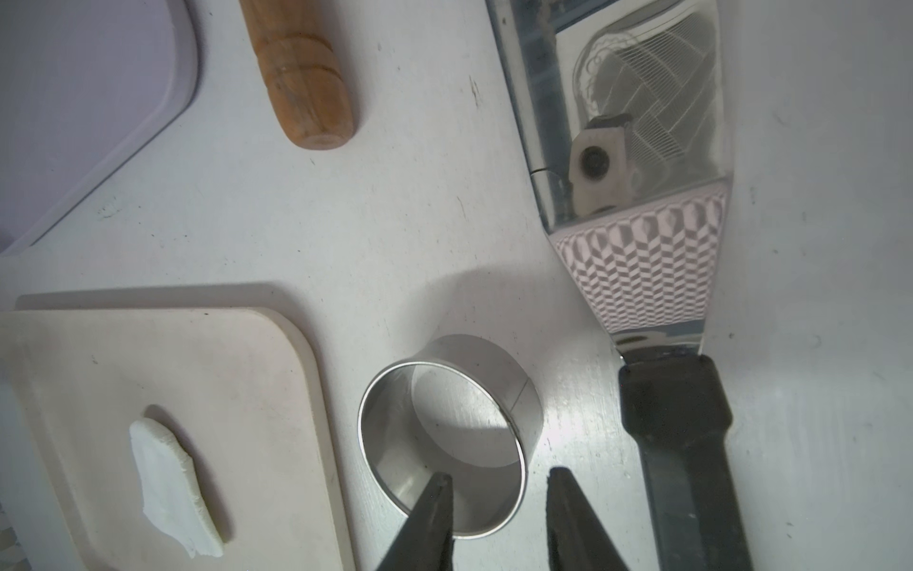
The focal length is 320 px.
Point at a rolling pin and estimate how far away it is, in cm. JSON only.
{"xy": [296, 58], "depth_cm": 11.4}
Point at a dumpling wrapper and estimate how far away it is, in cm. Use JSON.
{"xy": [176, 510], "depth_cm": 25.2}
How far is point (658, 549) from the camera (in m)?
0.10
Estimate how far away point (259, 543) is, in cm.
22.7
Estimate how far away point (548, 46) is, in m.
0.10
